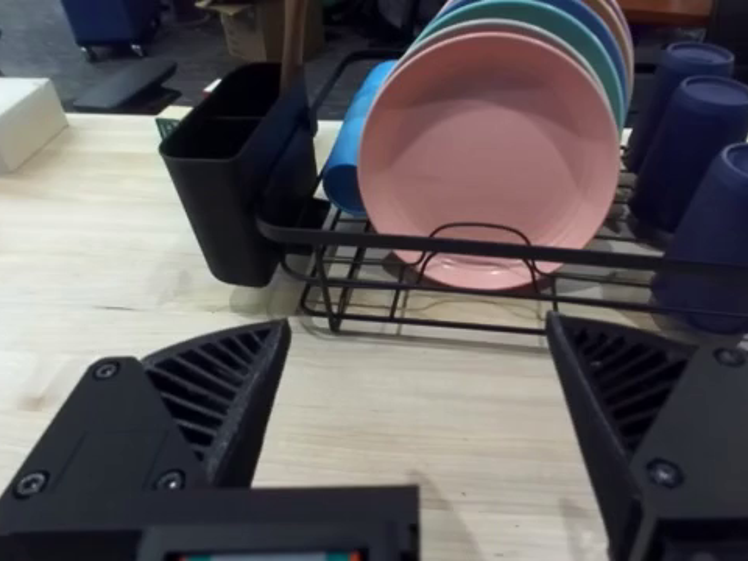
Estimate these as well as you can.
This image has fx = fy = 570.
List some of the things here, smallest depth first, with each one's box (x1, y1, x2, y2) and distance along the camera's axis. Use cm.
black utensil holder: [159, 64, 316, 287]; 32.4 cm
pink plate: [358, 31, 619, 290]; 38.8 cm
wooden spoon: [280, 0, 319, 90]; 40.0 cm
light blue cup: [323, 59, 396, 217]; 44.2 cm
dark blue cup: [625, 42, 734, 171]; 45.1 cm
cardboard box: [196, 0, 324, 62]; 297.3 cm

